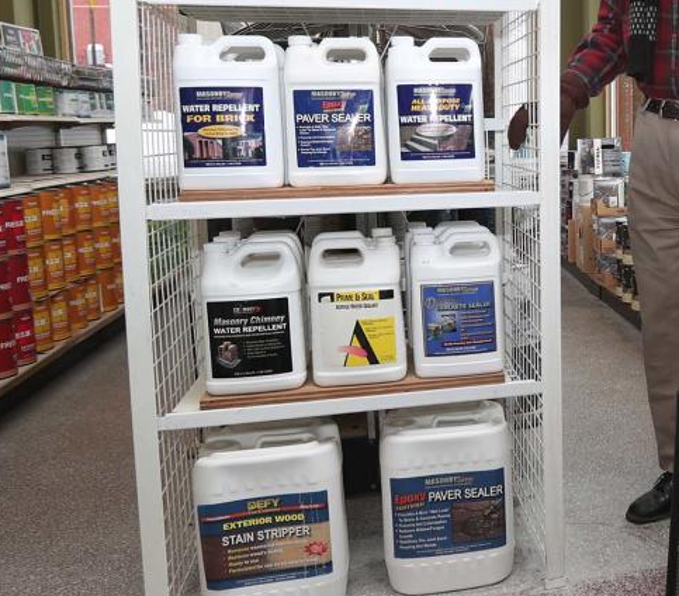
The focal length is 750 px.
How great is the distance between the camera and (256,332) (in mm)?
1656

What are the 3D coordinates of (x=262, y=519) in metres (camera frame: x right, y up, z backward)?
(-0.15, -0.46, -1.72)

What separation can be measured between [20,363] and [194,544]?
1.61 meters

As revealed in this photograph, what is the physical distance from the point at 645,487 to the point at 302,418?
3.70ft

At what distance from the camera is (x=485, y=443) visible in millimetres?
1734

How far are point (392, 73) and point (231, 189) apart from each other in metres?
0.42

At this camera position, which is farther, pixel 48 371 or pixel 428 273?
pixel 48 371

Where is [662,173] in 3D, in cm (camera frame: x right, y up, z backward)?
(84, 32, -183)

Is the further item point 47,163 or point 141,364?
point 47,163

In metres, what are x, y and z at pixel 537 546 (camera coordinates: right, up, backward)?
(0.51, -0.63, -1.98)

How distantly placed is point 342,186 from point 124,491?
1.42 meters

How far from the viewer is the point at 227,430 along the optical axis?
191 cm

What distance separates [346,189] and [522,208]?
23.1 inches

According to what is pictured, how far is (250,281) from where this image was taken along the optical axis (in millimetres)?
1626

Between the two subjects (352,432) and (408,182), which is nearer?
(408,182)

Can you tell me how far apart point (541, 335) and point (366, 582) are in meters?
0.73

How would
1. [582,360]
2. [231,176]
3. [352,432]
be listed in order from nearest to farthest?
1. [231,176]
2. [352,432]
3. [582,360]

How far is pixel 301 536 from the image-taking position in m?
1.74

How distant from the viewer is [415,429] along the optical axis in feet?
5.79

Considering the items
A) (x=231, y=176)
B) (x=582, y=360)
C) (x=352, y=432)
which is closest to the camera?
(x=231, y=176)

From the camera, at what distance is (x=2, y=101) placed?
3.34 metres

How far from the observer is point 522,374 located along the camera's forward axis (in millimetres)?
1935

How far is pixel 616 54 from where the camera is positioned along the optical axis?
1934mm
